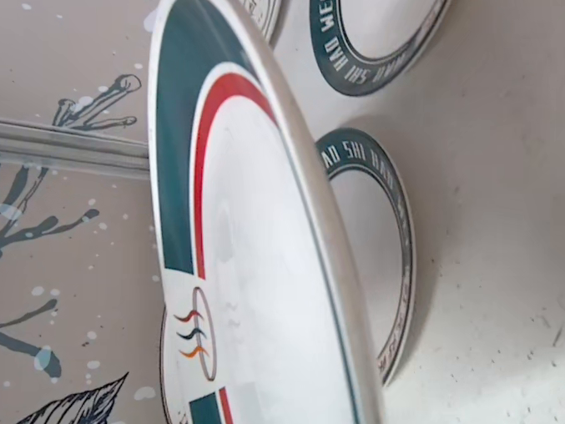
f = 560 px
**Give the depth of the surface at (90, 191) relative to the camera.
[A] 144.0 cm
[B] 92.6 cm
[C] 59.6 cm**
B

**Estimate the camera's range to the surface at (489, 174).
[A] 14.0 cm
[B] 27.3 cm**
B

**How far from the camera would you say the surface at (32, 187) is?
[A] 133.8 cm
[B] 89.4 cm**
B

